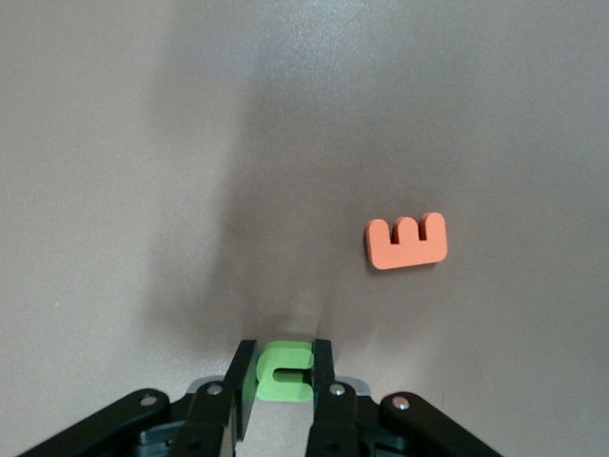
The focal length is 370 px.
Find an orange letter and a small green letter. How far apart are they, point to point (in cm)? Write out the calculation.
Orange letter: pixel (407, 241), depth ≈ 15.1 cm
Small green letter: pixel (280, 357), depth ≈ 15.3 cm
Offset across the image ≈ 7.1 cm
Depth offset = 15.3 - 15.1 = 0.2 cm
Total distance = sqrt(offset across the image^2 + depth offset^2) = sqrt(7.1^2 + 0.2^2) = 7.1 cm
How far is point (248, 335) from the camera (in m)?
0.159
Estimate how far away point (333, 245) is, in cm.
15.7
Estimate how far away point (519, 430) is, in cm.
16.8
